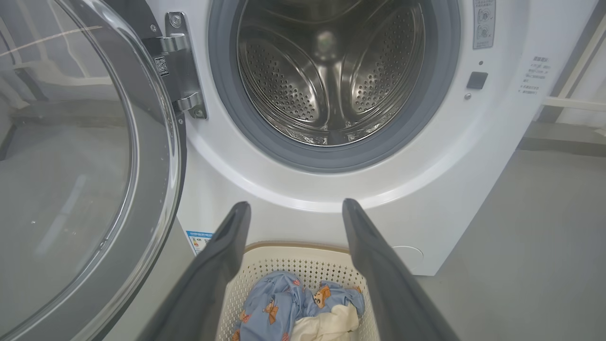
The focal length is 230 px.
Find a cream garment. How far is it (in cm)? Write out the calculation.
Pixel: (327, 327)
Edges: (295, 322), (358, 322)
Size in the image = 358 - 295 = 63 px
Actual size ≈ 11.5 cm
Distance from the camera = focal length · actual size / size in the image = 230 · 11.5 / 63 = 42.0 cm
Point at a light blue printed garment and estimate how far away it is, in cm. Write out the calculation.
Pixel: (272, 311)
Edges: (245, 301), (296, 319)
Size in the image = √((296 - 245)² + (319 - 301)²) = 54 px
Actual size ≈ 10.3 cm
Distance from the camera = focal length · actual size / size in the image = 230 · 10.3 / 54 = 43.9 cm
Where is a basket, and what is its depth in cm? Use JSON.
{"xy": [318, 264], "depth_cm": 48.8}
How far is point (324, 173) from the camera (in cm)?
41.1
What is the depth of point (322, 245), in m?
0.475
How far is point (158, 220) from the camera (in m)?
0.213
